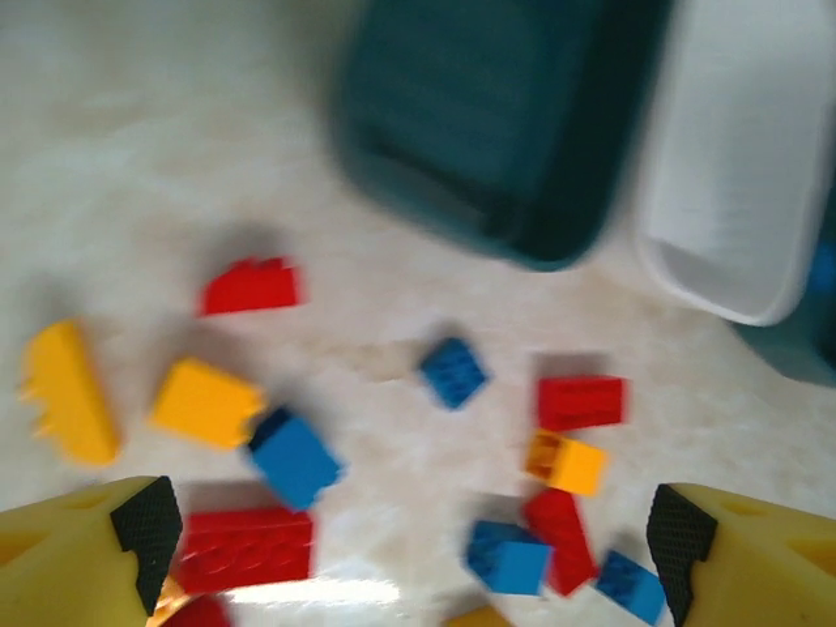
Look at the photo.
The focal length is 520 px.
- Using screen coordinates where y increases downward, is the dy needed to move a cursor from the red lego at <251, 547> to the yellow-orange lego at <59, 372> negative or positive?
- negative
- If a tool sits on the left side of the yellow-orange lego at <59, 372> in the camera's view and pushes it sideways, will the yellow-orange lego at <59, 372> move away from the gripper?
- no
- To swap the places of the red lego at <251, 547> and the yellow-orange lego at <59, 372>, which way in the image must the red lego at <251, 547> move, left or right?
- left
